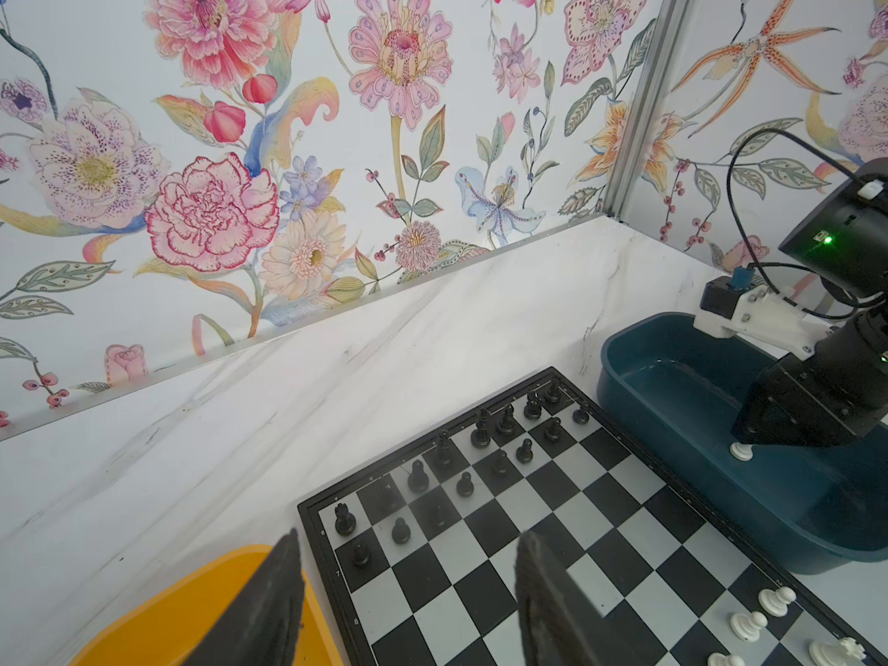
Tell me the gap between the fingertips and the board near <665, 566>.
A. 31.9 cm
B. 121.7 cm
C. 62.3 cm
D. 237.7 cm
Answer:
A
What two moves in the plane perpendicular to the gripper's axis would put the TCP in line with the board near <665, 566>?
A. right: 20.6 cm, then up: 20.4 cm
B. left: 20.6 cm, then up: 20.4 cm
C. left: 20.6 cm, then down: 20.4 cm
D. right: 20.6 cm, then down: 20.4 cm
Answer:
D
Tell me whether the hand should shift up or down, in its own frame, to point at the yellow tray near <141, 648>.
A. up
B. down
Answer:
B
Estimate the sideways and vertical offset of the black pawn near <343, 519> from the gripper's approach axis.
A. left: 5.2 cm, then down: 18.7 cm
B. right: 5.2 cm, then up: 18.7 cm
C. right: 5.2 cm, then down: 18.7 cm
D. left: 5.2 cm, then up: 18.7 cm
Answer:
A
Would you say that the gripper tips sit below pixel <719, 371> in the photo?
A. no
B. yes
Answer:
B
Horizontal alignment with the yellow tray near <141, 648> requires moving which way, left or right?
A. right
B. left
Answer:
B
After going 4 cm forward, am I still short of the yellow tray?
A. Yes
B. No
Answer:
A
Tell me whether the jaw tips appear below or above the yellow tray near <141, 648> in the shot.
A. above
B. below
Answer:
A
